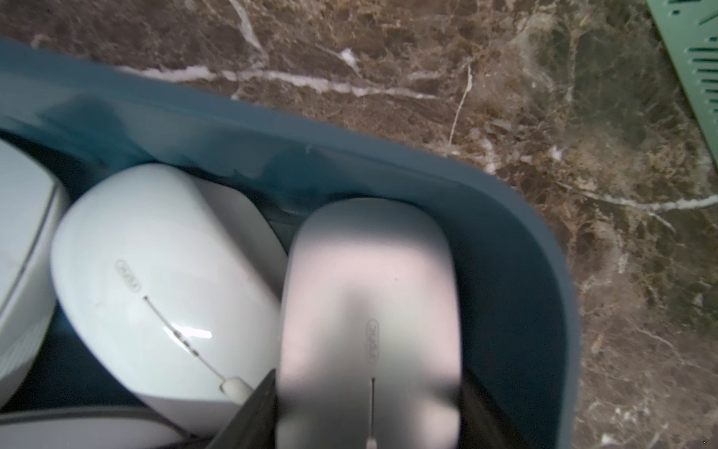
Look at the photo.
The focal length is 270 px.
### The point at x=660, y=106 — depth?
6.5 inches

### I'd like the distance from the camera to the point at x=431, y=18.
5.5 inches

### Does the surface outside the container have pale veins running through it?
Yes, the surface has whitish veins running through it.

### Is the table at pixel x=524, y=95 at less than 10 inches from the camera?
Yes

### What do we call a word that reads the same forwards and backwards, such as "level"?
It is called a palindrome.

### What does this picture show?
A close view from above shows several white computer mice in a dark blue bin on a brown marbled surface, with part of a green slotted object in the top right corner.

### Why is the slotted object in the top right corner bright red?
It isn't red; the slotted object in that corner is green.

